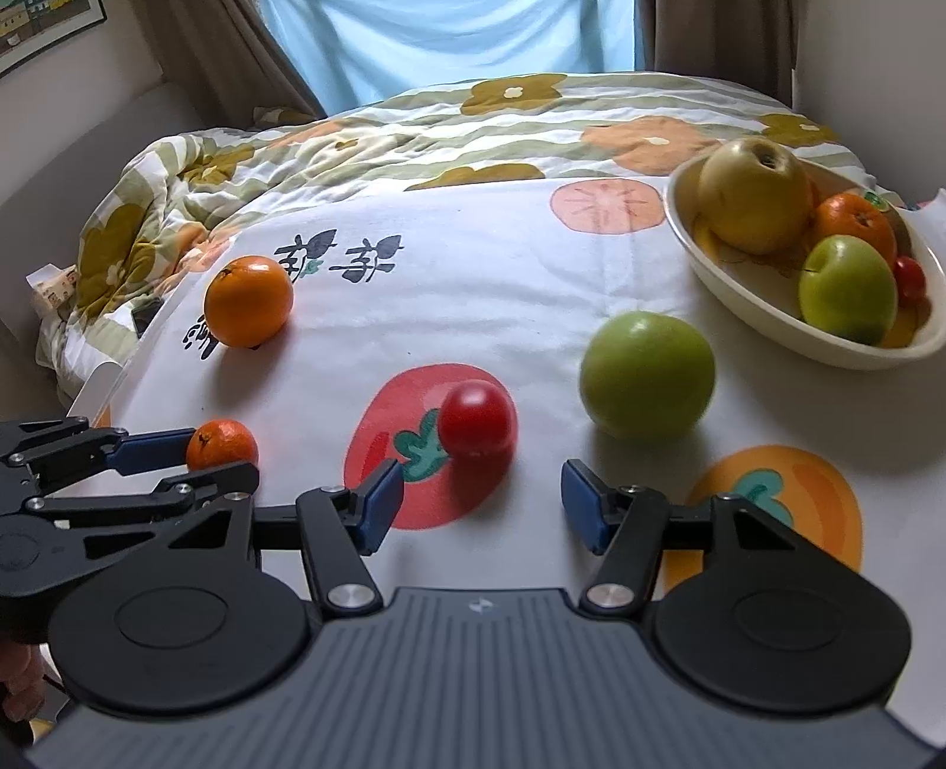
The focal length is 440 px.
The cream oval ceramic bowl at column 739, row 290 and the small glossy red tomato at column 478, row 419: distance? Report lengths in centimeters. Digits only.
12.8
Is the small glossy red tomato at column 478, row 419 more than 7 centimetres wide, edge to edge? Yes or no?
No
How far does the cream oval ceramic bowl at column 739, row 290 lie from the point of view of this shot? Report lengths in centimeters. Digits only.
16.9
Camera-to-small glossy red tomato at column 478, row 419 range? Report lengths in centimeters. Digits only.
17.3
